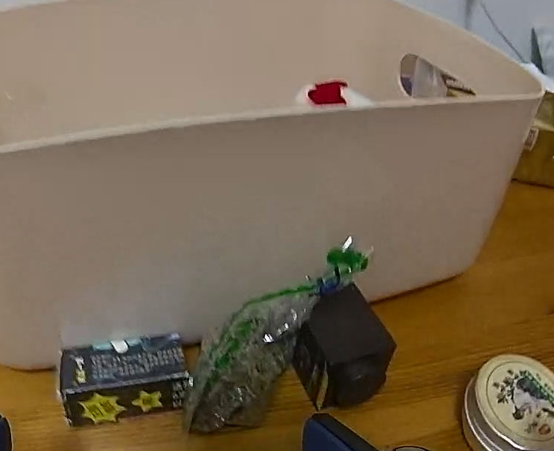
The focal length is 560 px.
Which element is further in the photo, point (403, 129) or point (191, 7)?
point (191, 7)

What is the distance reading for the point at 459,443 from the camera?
8.72 inches

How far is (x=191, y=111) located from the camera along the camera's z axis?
14.97 inches

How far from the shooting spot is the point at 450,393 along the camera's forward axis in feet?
0.799

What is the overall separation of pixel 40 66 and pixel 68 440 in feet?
0.765

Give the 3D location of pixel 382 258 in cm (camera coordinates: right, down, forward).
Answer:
(4.9, 1.4, 25.2)

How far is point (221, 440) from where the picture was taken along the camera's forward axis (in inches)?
8.32

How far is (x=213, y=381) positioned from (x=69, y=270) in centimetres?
6.5

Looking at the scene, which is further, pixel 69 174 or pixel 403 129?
pixel 403 129

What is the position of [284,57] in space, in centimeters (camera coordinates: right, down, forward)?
(0.9, -11.9, 38.7)

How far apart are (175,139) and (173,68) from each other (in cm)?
21.2

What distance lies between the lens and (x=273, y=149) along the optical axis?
7.27 inches

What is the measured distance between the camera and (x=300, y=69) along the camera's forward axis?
396 millimetres

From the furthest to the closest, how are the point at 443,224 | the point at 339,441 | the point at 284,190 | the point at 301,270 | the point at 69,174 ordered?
the point at 443,224, the point at 301,270, the point at 284,190, the point at 69,174, the point at 339,441

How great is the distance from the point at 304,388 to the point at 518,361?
102 mm

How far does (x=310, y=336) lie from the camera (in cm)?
22.4

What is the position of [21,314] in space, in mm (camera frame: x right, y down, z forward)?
(-97, 33, 194)

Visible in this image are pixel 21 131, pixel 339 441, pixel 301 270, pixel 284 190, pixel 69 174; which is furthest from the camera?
pixel 21 131

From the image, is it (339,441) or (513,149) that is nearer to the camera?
(339,441)

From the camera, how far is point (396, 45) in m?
0.363

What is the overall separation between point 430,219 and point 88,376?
0.163 meters

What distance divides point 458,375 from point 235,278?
0.399 ft

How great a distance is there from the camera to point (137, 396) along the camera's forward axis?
0.206 meters
